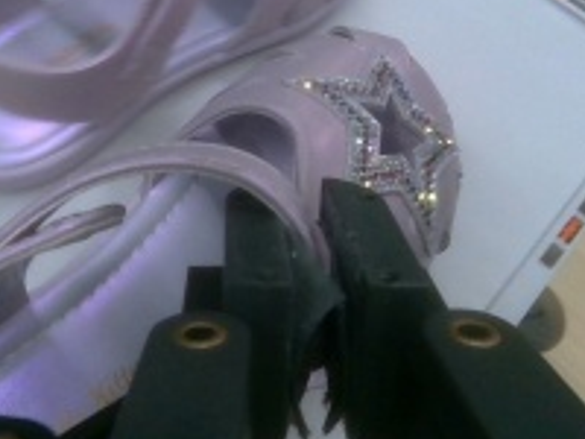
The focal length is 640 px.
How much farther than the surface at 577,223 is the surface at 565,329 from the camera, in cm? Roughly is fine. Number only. 17
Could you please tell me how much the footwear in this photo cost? I can't tell the price from the photo.
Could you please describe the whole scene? A pale lilac sandal with a glittery star decoration rests on a white surface, with part of another lilac shoe at the upper left. Dark gripper jaws reach in from the bottom of the picture, around the sandal's strap. A bit of light wood-coloured surface shows at the right edge.
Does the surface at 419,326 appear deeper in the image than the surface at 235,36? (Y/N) N.
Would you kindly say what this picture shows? It shows the dark jaws of a gripper at a lilac sandal with a sparkly star on it, on a white surface.
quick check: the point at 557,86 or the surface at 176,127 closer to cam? surface at 176,127
